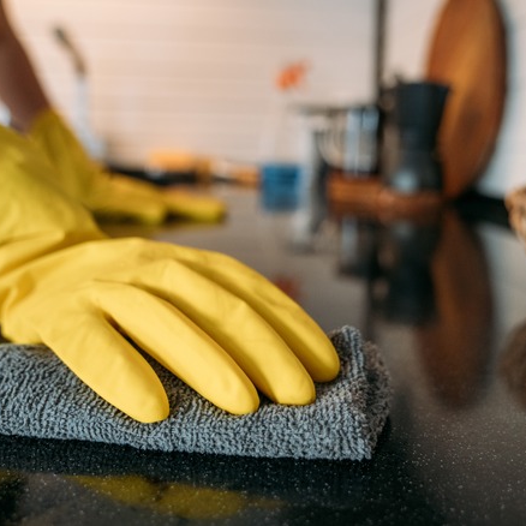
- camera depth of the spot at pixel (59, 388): 32.4 centimetres
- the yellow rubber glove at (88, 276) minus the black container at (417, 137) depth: -62.6 centimetres
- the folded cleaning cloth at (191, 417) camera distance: 31.3 centimetres
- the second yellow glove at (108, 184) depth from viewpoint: 97.1 centimetres
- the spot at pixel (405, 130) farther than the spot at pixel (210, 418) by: 71.1 centimetres
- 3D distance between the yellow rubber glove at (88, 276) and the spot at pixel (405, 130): 69.6 centimetres
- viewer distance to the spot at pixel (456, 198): 114.3 centimetres
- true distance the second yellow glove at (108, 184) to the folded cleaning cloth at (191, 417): 69.7 centimetres
